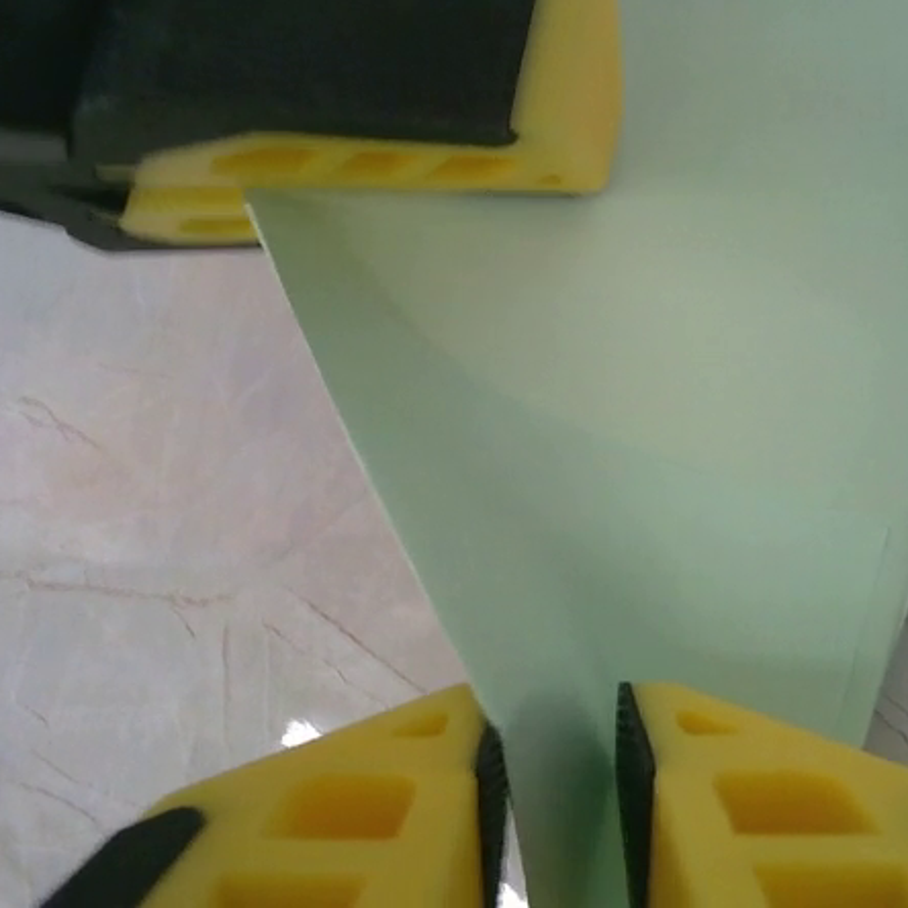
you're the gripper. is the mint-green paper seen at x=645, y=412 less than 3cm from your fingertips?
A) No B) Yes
A) No
